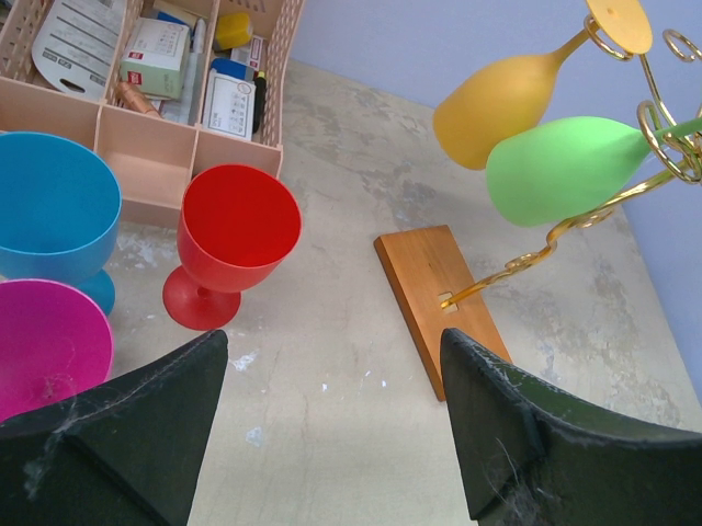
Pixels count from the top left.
Is the red goblet at (239, 225) sitting left or right of the fingertips? Tell me briefly.
=> I'd say left.
Which way should the end effector shift to line up with the pink bowl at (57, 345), left or right? Tell me briefly.
=> left
What left-right shift would put the TCP in line with the blue goblet at (59, 191)? Tell me briefly.
=> I'd say 0.192 m left.
